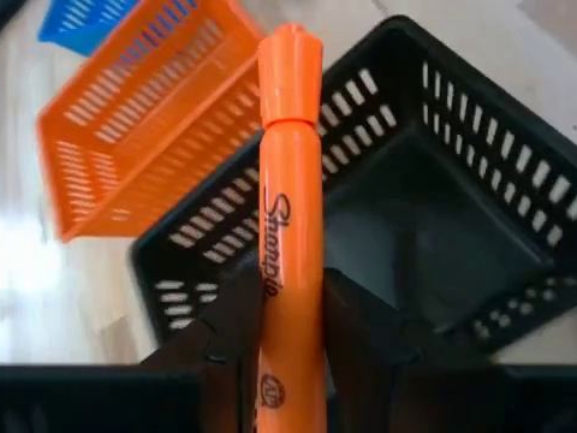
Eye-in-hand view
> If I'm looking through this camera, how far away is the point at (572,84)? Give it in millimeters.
164
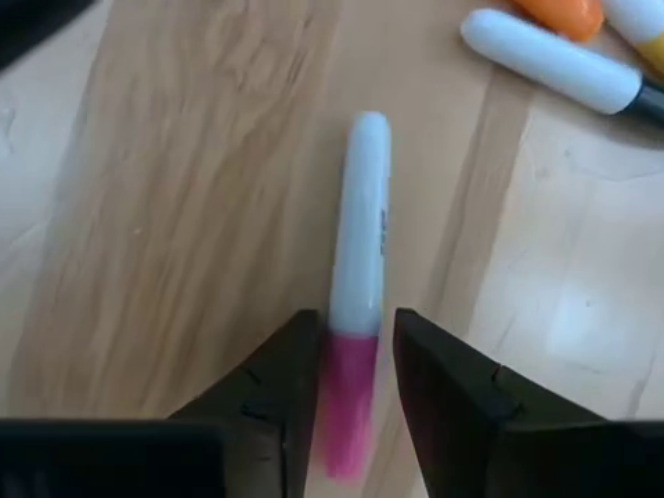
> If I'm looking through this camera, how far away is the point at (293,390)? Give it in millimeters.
67
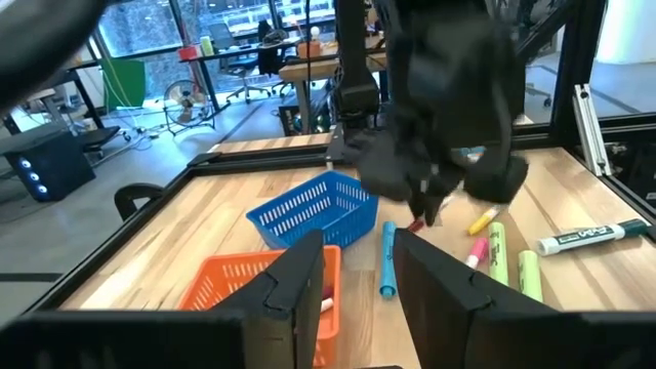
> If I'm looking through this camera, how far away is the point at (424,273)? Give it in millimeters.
79
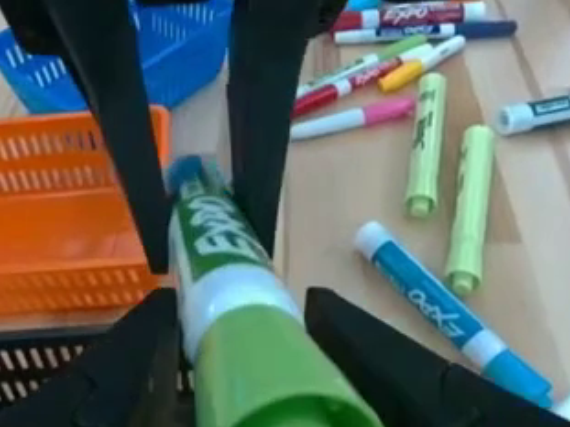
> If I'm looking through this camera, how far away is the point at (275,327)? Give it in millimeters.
72
